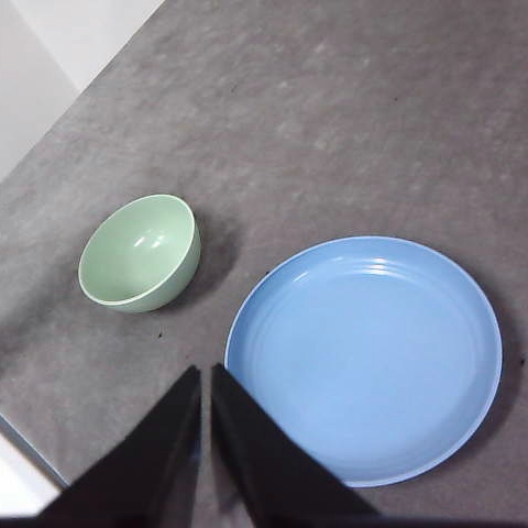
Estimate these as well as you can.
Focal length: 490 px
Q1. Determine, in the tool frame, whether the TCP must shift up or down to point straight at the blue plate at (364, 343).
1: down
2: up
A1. 1

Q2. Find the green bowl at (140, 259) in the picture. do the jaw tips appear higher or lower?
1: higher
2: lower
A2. 2

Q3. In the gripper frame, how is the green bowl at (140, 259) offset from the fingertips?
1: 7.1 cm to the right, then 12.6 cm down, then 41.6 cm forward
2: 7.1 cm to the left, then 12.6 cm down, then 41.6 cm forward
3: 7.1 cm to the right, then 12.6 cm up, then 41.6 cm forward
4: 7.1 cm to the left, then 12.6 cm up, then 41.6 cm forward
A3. 2

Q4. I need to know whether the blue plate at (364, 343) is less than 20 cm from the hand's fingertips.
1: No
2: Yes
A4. 1

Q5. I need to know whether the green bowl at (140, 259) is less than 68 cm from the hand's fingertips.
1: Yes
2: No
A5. 1

